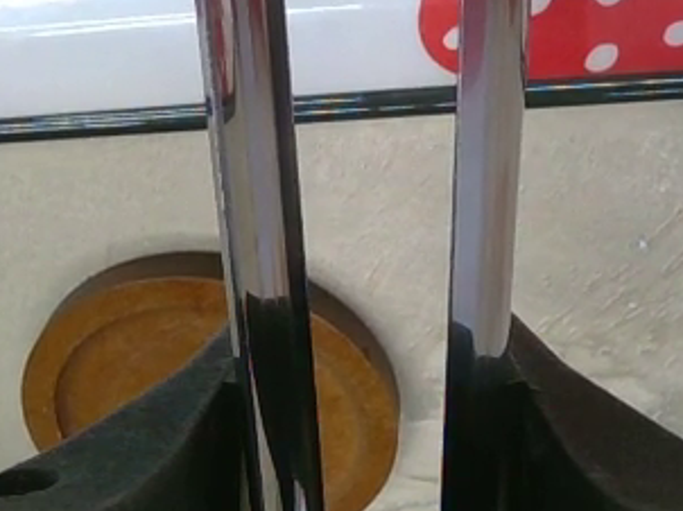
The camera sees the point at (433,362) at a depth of 25.9 cm.
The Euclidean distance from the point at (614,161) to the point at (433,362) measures 7.9 cm.
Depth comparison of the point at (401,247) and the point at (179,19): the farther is the point at (401,247).
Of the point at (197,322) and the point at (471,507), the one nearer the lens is the point at (471,507).
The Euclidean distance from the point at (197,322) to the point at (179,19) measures 8.2 cm.
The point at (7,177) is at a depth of 23.3 cm.
